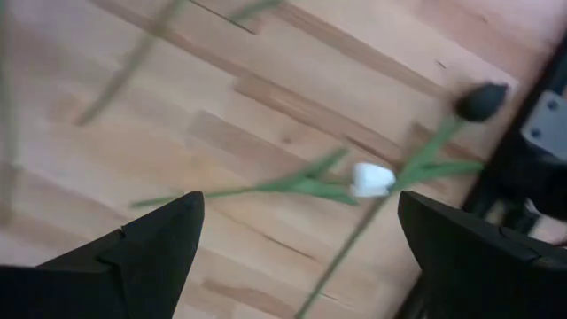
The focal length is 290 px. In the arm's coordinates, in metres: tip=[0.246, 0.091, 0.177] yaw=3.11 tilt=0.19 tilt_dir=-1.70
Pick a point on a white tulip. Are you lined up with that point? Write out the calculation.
White tulip: pixel (375, 177)
Where the gripper would land: (288, 142)
Error right in the picture ≈ 0.094 m
Error up in the picture ≈ -0.039 m
Picture right, in the arm's axes = (cos(yaw), sin(yaw)) = (cos(3.11), sin(3.11)) = (-1.000, 0.032)
Picture up, in the arm's axes = (-sin(yaw), cos(yaw)) = (-0.032, -1.000)
Move = error right · picture right + error up · picture up = 0.094 · (-1.000, 0.032) + (-0.039) · (-0.032, -1.000) = (-0.093, 0.042) m
Target = tip + move = (0.246, 0.091) + (-0.093, 0.042) = (0.153, 0.133) m
Distance to move = √((-0.093)² + 0.042²) = 0.102 m
Lined up (within 0.02 m)? 0.102 ≥ 0.02, so no
